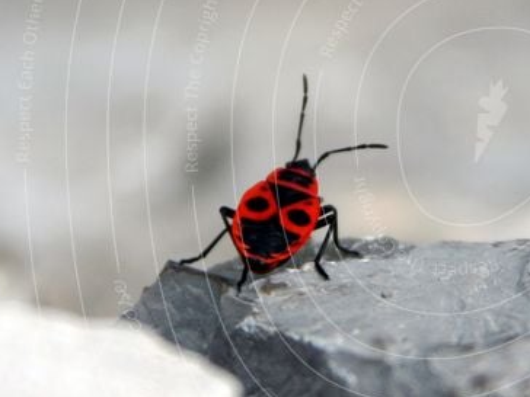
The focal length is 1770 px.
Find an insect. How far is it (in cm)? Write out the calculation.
Pixel: (281, 213)
Edges: (236, 287), (357, 144)
Span in pixels = √((357 - 236)² + (287 - 144)²) = 187 px
Real span ≈ 1.5 cm
Distance from the camera = focal length · real span / span in pixels = 1770 · 1.5 / 187 = 14.2 cm
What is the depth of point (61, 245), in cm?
16.8
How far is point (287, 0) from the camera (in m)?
0.175
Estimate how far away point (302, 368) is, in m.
0.126
